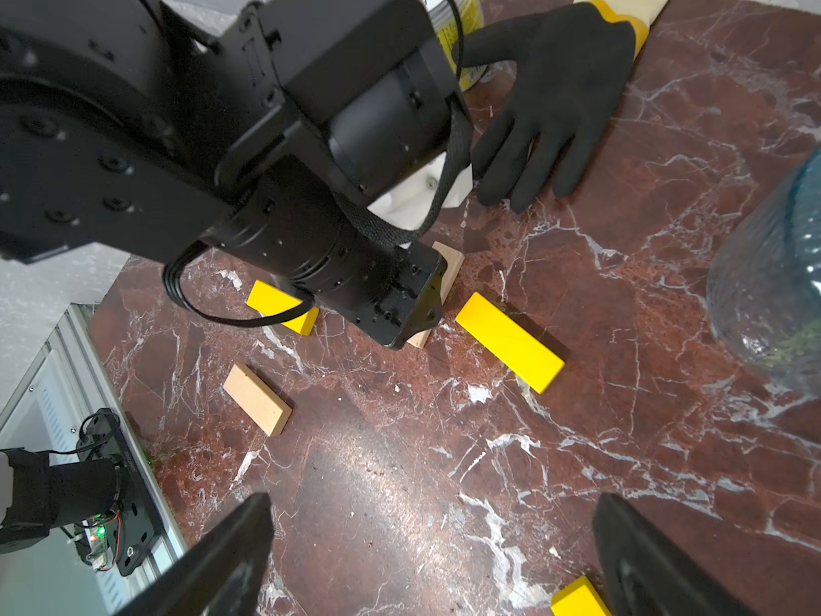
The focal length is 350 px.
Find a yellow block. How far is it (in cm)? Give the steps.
Position in the image: (515, 347)
Edges: (463, 307), (553, 379)
Apparent size = √((553 - 463)² + (379 - 307)²) = 115 px
Real size ≈ 9.0 cm
Distance from the camera = focal length · real size / apparent size = 350 · 9.0 / 115 = 27.4 cm
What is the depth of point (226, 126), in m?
0.12
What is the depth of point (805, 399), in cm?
22.0
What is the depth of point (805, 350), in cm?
16.9
